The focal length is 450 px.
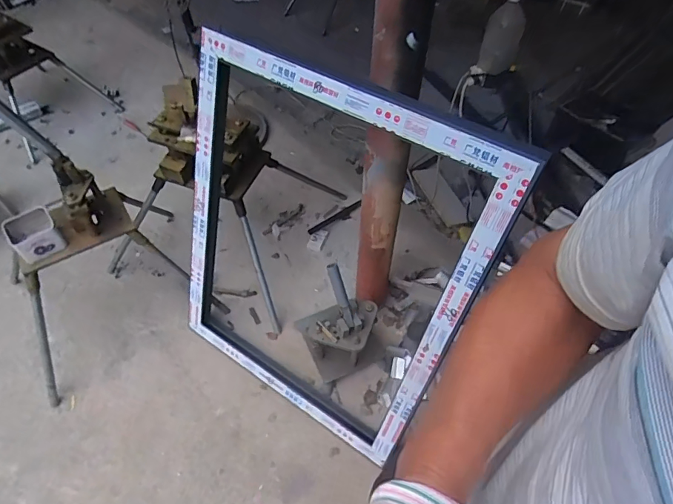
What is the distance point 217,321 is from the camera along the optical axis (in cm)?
163.8

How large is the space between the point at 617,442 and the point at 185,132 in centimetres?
136.2

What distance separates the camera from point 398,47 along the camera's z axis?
847 mm

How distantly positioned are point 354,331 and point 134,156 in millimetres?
1557

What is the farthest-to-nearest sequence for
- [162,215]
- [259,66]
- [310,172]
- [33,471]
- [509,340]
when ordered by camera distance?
[310,172], [162,215], [33,471], [259,66], [509,340]

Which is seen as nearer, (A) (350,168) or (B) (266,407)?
(B) (266,407)

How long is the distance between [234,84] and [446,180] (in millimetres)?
1351

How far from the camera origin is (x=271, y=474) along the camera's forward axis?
131.9cm

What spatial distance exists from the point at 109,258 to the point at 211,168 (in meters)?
0.850

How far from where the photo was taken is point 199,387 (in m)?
1.474

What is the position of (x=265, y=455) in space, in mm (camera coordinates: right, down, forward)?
(-215, 617, 1354)

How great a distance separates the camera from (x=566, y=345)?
0.351m

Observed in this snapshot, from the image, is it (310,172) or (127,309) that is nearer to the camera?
(127,309)

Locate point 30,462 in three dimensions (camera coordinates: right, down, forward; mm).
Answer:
(-910, 625, 1328)

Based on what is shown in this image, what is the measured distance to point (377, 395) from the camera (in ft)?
4.868

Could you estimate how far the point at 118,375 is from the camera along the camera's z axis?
1.492 m

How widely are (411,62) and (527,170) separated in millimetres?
319

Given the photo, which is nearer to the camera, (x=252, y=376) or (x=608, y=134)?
(x=252, y=376)

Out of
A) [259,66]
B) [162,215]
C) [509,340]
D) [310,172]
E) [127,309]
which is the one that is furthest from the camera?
[310,172]

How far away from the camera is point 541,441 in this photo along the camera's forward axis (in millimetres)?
355

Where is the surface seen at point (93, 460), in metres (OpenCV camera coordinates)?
(-0.726, 0.624, 1.336)

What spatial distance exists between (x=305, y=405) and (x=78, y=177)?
95.5 centimetres

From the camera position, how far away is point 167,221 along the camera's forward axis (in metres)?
1.925
